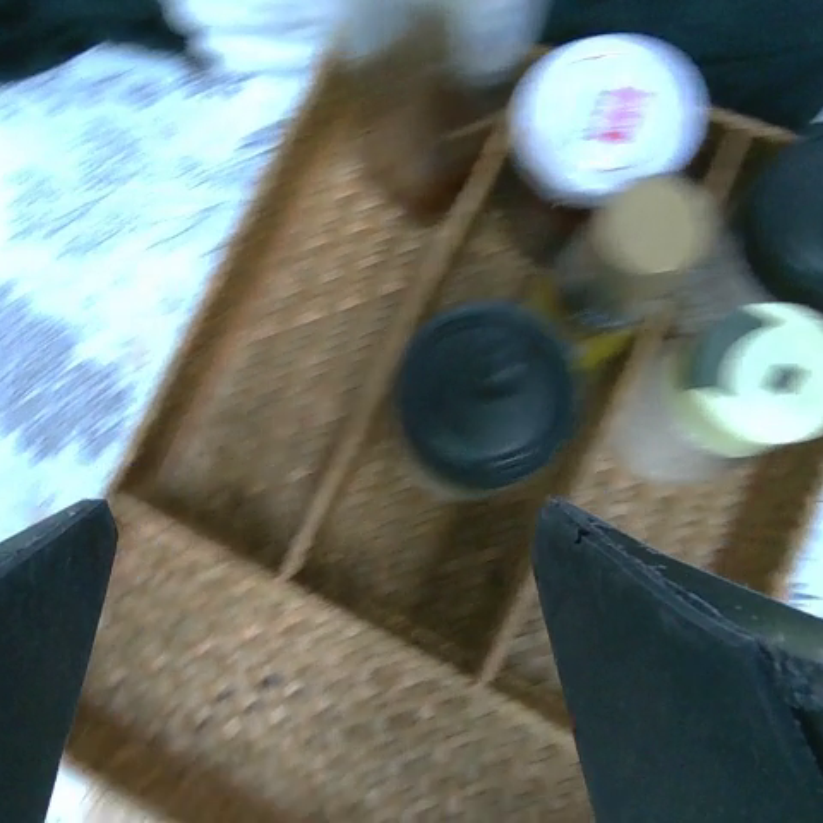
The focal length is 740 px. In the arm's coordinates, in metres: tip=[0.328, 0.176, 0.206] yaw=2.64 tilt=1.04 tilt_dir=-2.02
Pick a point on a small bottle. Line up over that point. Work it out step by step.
Small bottle: pixel (746, 390)
Where the gripper would land: (363, 530)
Gap right in the picture ~ 0.127 m
Gap up in the picture ~ 0.041 m
Picture right, in the arm's axes = (cos(yaw), sin(yaw)) = (cos(2.64), sin(2.64)) = (-0.877, 0.481)
Picture up, in the arm's axes = (-sin(yaw), cos(yaw)) = (-0.481, -0.877)
Move = gap right * picture right + gap up * picture up = 0.127 * (-0.877, 0.481) + 0.041 * (-0.481, -0.877) = (-0.131, 0.025) m
Target = tip + move = (0.328, 0.176) + (-0.131, 0.025) = (0.197, 0.201) m
Length of the move = sqrt((-0.131)**2 + 0.025**2) = 0.133 m
Already lined up (within 0.02 m)? 0.133 >= 0.02, so no
